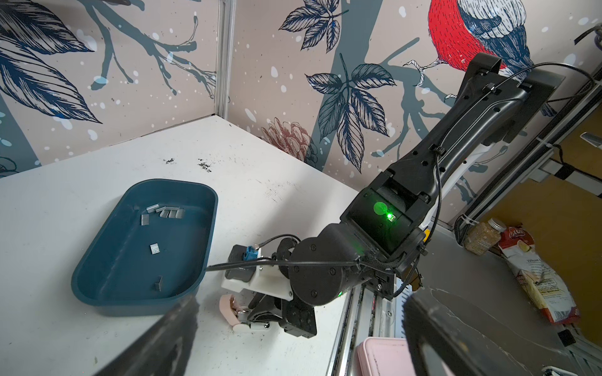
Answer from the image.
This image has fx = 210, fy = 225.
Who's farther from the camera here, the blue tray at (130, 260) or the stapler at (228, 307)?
The blue tray
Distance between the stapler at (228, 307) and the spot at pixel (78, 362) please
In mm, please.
187 mm
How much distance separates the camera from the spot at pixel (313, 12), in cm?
61.9 cm
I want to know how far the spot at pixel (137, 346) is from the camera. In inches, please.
2.6 in
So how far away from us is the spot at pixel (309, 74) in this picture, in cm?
70.4 cm
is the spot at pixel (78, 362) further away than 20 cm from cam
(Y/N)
Y
